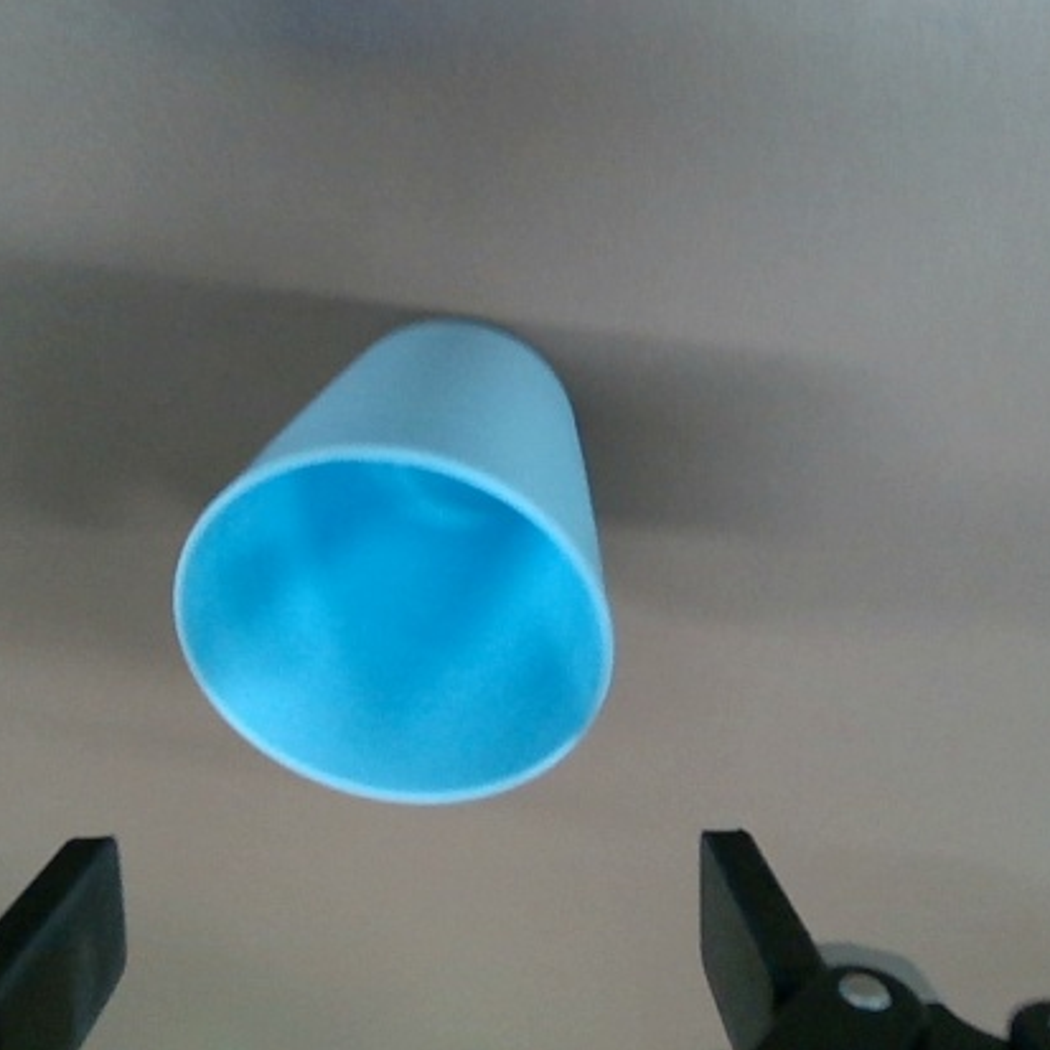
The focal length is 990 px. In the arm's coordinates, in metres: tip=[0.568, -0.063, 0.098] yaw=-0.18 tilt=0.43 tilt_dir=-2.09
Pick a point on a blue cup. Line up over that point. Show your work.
Blue cup: at (390, 603)
Spot straight below the gripper: (458, 661)
Offset right in the picture ~ -0.018 m
Offset up in the picture ~ -0.002 m
Picture right, in the arm's axes = (cos(yaw), sin(yaw)) = (cos(-0.18), sin(-0.18)) = (0.984, -0.179)
Picture up, in the arm's axes = (-sin(yaw), cos(yaw)) = (0.179, 0.984)
Move = offset right * picture right + offset up * picture up = -0.018 * (0.984, -0.179) + (-0.002) * (0.179, 0.984) = (-0.018, 0.001) m
New position = tip + move = (0.568, -0.063) + (-0.018, 0.001) = (0.550, -0.062) m
Length of the move = sqrt((-0.018)**2 + 0.001**2) = 0.018 m
Lined up to begin with (within 0.02 m)? 0.018 < 0.02, so yes
